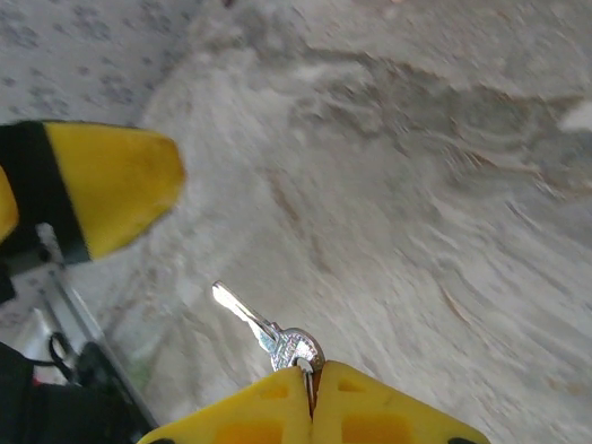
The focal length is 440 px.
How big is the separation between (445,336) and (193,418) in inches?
7.00

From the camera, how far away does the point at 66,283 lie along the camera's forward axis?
56.9 centimetres

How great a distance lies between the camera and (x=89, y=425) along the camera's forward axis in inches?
13.87

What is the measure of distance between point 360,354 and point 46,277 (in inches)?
21.11

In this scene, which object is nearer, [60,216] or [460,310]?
[60,216]

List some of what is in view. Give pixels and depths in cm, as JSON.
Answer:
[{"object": "small silver key", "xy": [266, 331], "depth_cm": 10.4}]

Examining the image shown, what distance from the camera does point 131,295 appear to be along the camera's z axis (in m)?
0.446

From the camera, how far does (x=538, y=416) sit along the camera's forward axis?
0.182 metres

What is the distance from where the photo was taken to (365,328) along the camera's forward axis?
9.97 inches

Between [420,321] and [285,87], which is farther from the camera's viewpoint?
[285,87]

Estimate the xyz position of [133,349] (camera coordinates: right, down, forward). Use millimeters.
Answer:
(-149, 117, 407)

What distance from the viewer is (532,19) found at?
0.251 metres

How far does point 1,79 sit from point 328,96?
42.4 cm

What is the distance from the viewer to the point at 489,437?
0.191 metres

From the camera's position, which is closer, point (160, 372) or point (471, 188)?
point (471, 188)

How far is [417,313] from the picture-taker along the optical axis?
235 mm

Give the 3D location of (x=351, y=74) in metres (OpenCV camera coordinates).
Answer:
(0.043, -0.115, 0.341)

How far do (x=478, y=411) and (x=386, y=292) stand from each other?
78 mm
